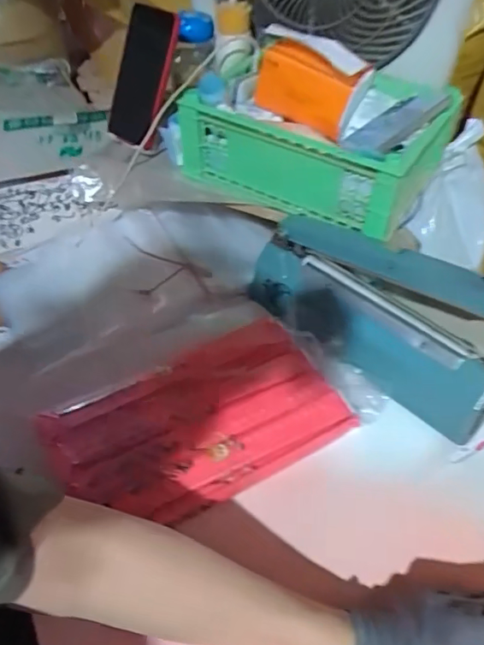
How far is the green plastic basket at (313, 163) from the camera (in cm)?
65.6
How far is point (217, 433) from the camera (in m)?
0.490
